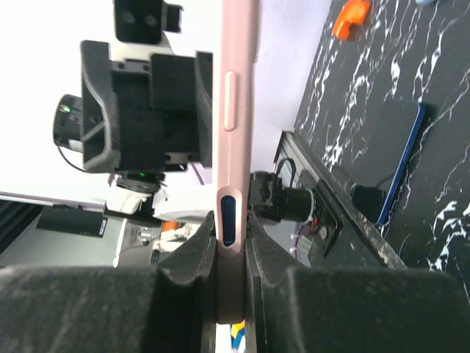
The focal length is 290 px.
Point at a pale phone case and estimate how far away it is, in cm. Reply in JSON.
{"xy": [236, 55], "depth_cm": 8.0}
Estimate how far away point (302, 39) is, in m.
0.663
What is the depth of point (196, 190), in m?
0.556
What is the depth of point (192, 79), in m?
0.243
